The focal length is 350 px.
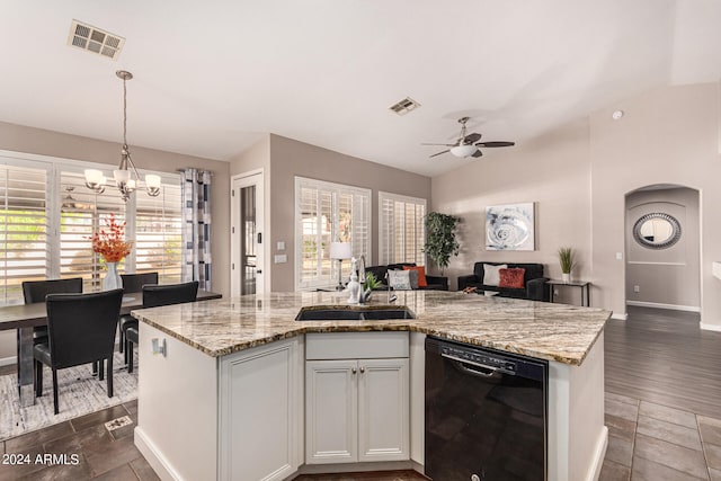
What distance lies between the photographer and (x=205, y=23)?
9.00ft

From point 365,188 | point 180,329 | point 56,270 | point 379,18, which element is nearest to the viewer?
point 180,329

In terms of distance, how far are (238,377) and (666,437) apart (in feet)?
9.59

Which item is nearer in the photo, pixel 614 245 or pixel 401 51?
pixel 401 51

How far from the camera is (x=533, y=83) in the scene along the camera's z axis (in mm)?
4457

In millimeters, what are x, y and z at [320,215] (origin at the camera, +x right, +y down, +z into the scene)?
(-618, -383, 5426)

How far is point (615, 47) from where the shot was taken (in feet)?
13.2

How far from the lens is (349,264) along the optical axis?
236 inches

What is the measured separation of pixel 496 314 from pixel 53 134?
5072mm

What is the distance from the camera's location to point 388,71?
3.76 metres

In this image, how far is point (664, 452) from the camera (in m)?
2.30

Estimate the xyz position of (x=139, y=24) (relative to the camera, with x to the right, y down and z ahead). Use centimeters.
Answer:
(-169, -165, 268)

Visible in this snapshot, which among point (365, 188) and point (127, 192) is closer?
point (127, 192)

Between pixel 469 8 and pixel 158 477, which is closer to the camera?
pixel 158 477

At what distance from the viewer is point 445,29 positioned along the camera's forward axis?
10.6 feet

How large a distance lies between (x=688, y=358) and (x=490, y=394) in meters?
3.93

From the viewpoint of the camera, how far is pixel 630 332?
5117 millimetres

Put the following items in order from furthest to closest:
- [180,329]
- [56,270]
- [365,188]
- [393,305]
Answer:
[365,188] → [56,270] → [393,305] → [180,329]

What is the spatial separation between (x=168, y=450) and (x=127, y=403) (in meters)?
1.30

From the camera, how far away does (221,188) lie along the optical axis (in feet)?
17.9

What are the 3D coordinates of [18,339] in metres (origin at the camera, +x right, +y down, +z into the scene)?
(-3.03, 0.88, 3.11)

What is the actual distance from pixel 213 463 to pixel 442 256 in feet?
19.7

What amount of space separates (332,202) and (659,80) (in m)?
5.19
